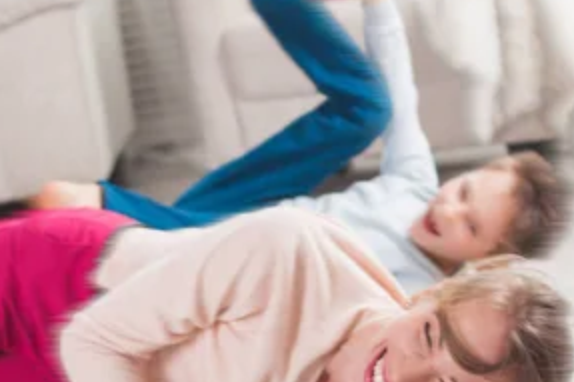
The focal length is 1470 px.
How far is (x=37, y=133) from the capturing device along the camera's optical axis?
10.7 ft

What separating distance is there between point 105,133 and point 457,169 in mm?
860

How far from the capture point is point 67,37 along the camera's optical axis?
10.7ft

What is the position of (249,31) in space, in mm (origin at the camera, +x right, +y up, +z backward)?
(-85, 356, -3290)

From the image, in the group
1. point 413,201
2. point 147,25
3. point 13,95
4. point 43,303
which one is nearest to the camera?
point 43,303

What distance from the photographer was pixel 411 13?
3209 mm

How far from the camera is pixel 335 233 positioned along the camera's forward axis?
1.74 m

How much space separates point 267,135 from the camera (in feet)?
10.9

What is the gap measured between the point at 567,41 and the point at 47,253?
5.28ft

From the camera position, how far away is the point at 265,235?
5.44ft

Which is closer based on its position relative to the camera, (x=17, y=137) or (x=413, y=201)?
(x=413, y=201)

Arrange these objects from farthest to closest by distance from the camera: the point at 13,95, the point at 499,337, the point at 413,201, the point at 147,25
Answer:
the point at 147,25, the point at 13,95, the point at 413,201, the point at 499,337

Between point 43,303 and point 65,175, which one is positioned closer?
point 43,303

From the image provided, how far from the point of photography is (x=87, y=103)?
3272 mm

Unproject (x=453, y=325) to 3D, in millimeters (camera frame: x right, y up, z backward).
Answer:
(176, -142, -1564)

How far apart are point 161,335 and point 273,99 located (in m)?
1.67

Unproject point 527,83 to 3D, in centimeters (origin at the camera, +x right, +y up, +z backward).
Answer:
(52, 23, -324)

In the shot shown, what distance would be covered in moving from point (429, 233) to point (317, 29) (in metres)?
0.40

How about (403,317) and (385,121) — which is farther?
(385,121)

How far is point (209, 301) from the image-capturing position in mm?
1676

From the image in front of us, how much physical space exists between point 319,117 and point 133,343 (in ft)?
3.02

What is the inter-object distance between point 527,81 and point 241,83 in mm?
630

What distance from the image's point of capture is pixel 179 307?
66.1 inches
